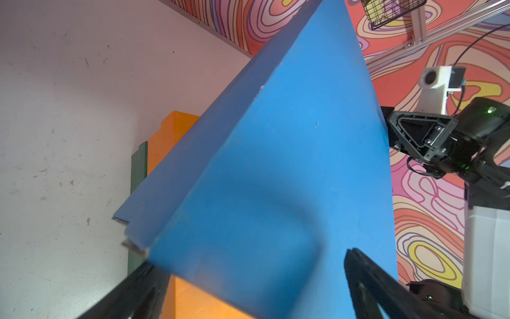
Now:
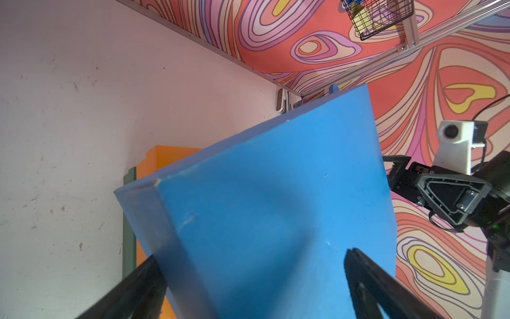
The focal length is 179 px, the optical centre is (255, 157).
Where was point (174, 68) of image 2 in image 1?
[183, 53]
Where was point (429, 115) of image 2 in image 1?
hidden
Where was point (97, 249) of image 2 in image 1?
[104, 225]
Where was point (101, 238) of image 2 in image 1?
[109, 215]
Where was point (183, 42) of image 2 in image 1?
[193, 27]
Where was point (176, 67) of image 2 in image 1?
[185, 52]
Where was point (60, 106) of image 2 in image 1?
[71, 81]
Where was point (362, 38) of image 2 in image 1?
[372, 28]
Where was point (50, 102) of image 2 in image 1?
[61, 76]
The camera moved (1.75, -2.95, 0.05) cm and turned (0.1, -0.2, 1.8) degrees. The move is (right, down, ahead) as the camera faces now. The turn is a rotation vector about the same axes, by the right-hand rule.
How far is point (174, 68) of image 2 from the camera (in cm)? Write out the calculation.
Match in image 1: (183, 53)
Lens distortion: small, but non-square pixels can throw off triangulation
Estimated depth ≈ 46.1 cm
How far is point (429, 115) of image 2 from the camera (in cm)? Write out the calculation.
Match in image 1: hidden, so can't triangulate
Estimated depth ≈ 60.6 cm
